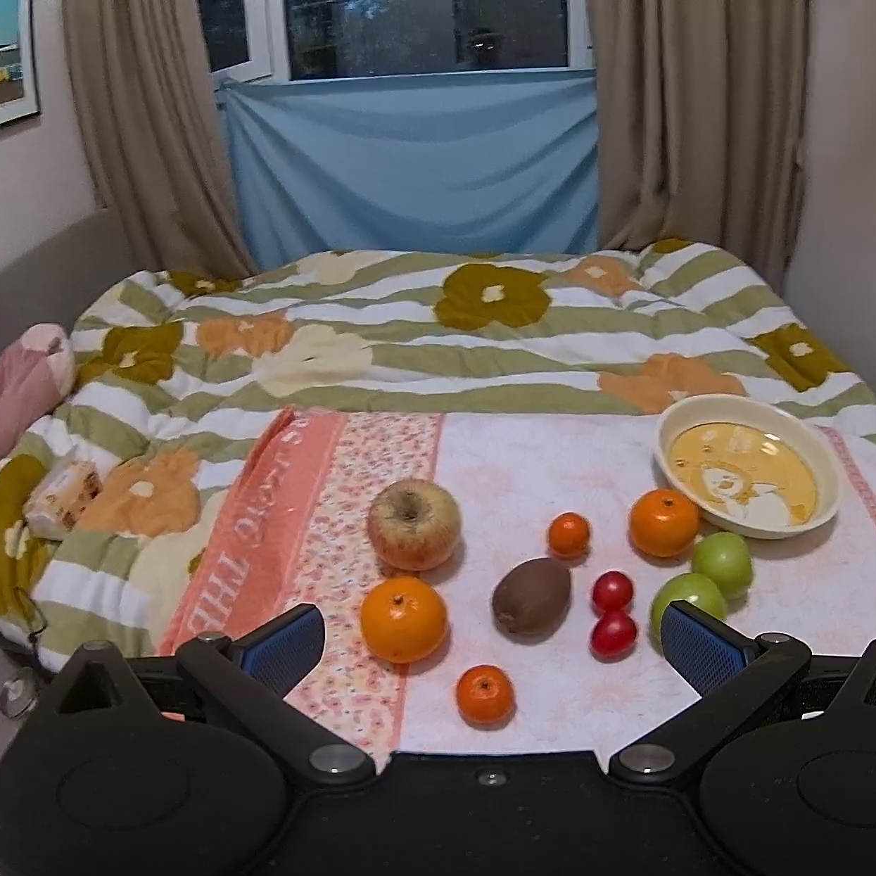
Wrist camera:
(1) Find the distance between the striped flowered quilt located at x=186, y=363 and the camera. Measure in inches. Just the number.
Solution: 38.4
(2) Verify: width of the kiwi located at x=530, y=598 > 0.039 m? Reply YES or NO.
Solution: YES
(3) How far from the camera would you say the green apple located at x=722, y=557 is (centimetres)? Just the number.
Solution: 36.2
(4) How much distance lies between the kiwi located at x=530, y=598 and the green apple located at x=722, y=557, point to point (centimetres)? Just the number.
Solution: 14.6
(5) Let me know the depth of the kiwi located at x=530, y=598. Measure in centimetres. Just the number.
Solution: 35.7
